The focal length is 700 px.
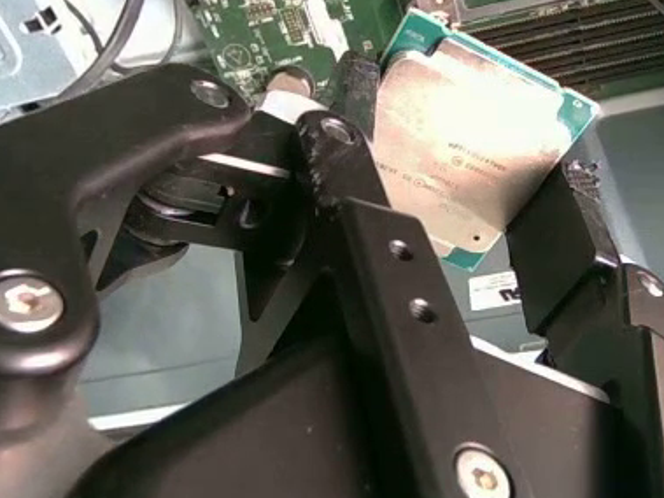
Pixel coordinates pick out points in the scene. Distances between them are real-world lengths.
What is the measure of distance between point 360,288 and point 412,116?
66mm

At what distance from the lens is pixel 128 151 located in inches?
3.61

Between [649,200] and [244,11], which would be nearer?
[649,200]

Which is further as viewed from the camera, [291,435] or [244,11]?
[244,11]

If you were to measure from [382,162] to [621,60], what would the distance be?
0.198 m

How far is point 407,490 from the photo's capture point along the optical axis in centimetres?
6.5

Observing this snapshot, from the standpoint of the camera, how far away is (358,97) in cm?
12.9

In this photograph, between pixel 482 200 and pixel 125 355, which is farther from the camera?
pixel 125 355

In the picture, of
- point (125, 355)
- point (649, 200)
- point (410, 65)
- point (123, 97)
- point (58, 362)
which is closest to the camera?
point (58, 362)

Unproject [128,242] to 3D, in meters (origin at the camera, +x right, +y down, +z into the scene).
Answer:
(-0.031, -0.001, 0.111)

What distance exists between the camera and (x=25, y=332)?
0.066 m

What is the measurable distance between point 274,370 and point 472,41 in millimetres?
84

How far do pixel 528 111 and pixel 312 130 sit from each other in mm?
49

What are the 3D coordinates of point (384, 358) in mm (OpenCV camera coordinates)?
(6, 11, 74)

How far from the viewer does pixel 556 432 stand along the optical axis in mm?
84

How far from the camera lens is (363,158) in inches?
4.42

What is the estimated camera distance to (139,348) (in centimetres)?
28.3

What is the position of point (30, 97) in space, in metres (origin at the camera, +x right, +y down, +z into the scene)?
(-0.103, -0.052, 0.245)

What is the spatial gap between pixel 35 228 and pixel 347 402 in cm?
3.7

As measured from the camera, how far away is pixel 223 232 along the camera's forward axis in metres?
0.114

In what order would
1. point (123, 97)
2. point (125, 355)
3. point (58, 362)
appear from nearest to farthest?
1. point (58, 362)
2. point (123, 97)
3. point (125, 355)

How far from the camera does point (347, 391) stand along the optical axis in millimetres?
77
